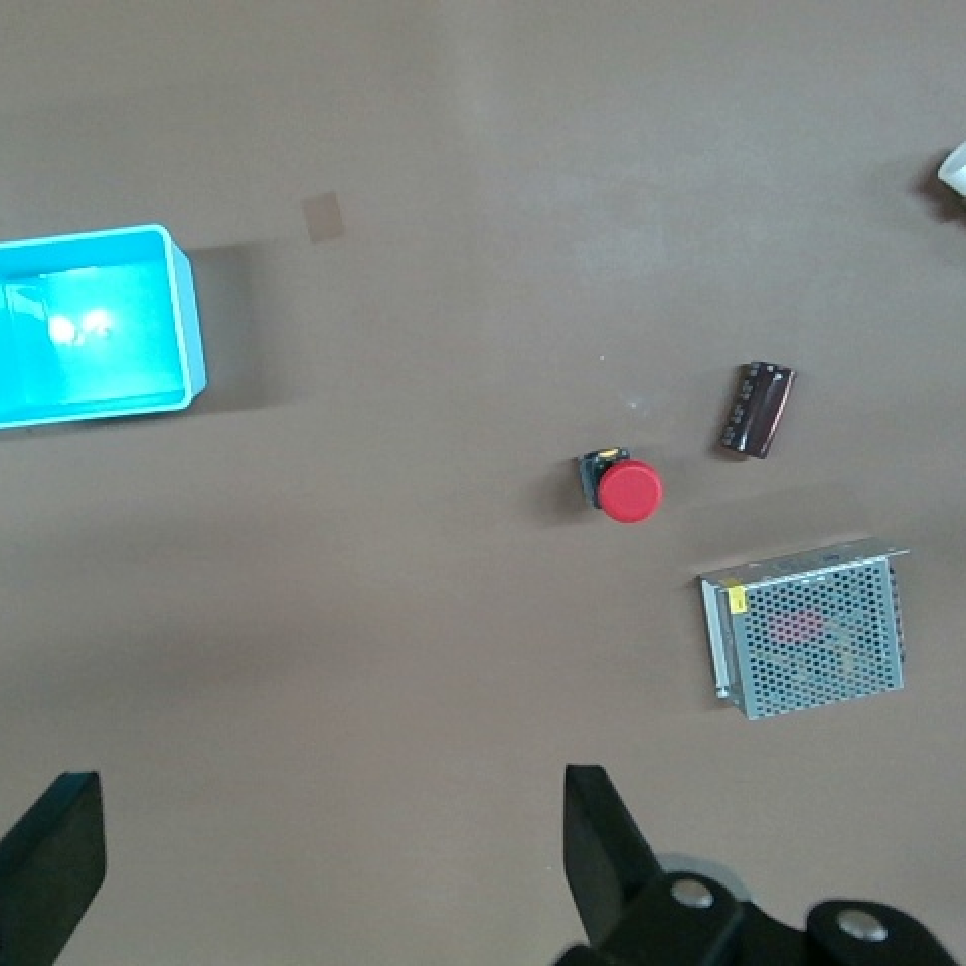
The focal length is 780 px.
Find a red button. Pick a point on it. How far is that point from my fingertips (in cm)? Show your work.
Where the fingertips would meet: at (337, 786), depth ≈ 16.4 cm
Red button: at (628, 492), depth ≈ 47.4 cm
Ahead = object depth − fingertip depth = 47.4 − 16.4 = 31.0 cm
Right of the fingertips ≈ 15.8 cm
Down from the fingertips ≈ -6.2 cm
Total distance = √(ahead² + right² + down²) = √(31.0² + 15.8² + (-6.2)²) = 35.3 cm
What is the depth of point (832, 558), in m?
0.534
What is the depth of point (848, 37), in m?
0.497
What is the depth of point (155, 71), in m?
0.504
